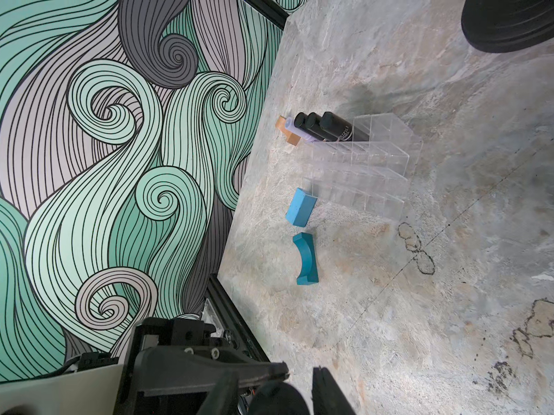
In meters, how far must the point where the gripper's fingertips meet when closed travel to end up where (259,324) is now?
0.426

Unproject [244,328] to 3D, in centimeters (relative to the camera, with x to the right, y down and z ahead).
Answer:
(-6.7, 23.5, 48.5)

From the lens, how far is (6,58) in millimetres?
393

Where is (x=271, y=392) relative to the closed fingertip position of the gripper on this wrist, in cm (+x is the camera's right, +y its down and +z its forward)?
(0.0, 0.4, -2.3)

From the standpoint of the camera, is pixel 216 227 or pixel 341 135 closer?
pixel 341 135

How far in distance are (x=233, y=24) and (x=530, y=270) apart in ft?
2.297

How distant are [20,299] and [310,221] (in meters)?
0.594

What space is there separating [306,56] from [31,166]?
0.572 m

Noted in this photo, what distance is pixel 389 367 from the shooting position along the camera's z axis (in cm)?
26.8

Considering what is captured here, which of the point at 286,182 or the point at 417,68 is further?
the point at 286,182

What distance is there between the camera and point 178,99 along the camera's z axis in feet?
1.820

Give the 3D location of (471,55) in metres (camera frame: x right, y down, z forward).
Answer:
(0.193, -0.142, 0.235)

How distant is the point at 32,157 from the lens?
434 millimetres

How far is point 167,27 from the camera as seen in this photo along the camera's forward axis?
513mm

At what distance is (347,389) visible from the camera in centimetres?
30.7

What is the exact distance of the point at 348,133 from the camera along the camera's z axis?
323mm

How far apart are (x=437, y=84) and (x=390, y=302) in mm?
233

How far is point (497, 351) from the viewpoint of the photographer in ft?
0.660

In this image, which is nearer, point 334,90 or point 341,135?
point 341,135

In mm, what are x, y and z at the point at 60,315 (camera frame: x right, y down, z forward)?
(-473, 220, 498)

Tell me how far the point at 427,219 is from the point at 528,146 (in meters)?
0.094

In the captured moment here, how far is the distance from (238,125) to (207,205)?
0.225 meters

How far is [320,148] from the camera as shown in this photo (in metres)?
0.392

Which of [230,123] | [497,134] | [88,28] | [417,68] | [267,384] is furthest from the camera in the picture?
[230,123]

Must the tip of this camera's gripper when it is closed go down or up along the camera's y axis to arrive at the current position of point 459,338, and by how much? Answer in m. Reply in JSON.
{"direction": "down", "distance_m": 0.064}

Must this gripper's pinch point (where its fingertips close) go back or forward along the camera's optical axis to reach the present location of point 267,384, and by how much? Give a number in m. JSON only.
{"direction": "back", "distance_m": 0.020}

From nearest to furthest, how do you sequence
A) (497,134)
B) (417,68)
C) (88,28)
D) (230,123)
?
1. (497,134)
2. (417,68)
3. (88,28)
4. (230,123)
